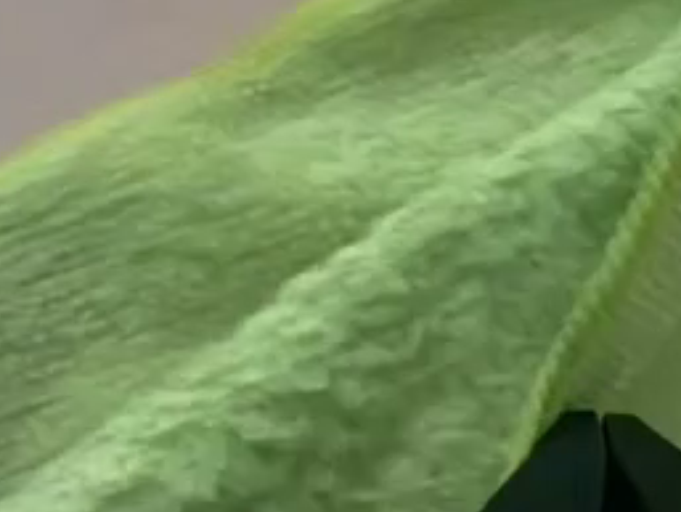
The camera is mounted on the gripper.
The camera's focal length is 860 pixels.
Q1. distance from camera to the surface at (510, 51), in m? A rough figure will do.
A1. 0.13 meters

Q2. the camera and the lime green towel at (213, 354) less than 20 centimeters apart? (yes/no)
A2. yes

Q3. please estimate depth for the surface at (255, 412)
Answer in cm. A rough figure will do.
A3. 10 centimeters

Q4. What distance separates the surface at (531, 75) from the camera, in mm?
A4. 127 millimeters

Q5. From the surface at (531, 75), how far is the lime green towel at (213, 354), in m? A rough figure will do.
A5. 0.06 meters

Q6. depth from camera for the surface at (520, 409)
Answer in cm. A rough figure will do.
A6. 11 centimeters

